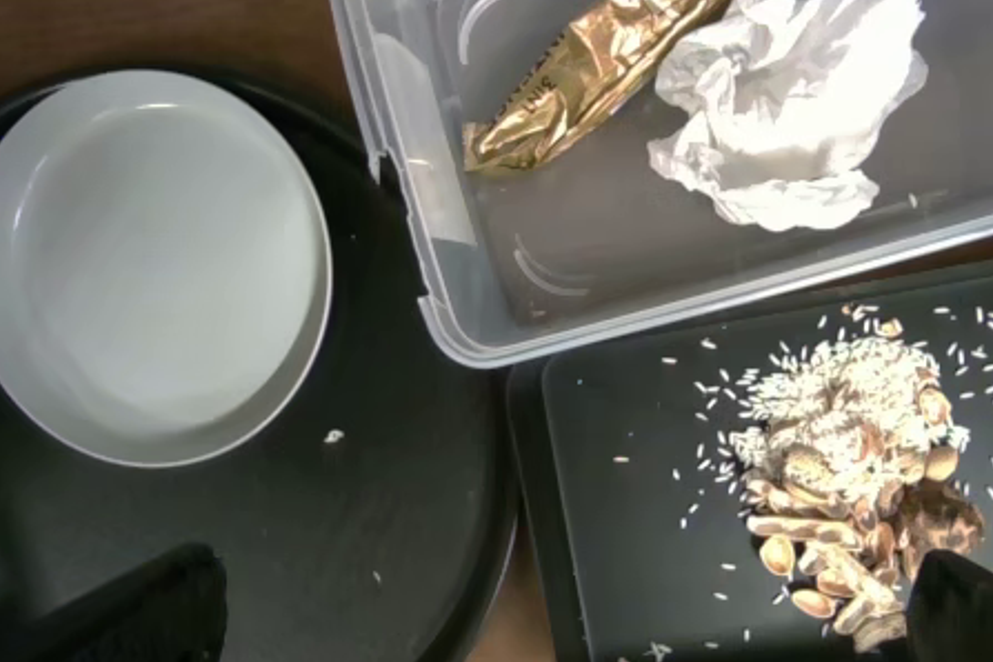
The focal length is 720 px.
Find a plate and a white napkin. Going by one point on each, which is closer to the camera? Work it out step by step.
Plate: at (147, 252), depth ≈ 35.6 cm
White napkin: at (787, 78), depth ≈ 27.4 cm
Compare the depths: 27.4 < 35.6
Closer: white napkin
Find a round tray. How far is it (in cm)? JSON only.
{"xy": [358, 525], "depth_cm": 35.3}
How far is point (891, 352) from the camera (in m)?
0.32
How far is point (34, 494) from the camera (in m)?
0.37
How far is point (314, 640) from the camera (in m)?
0.36
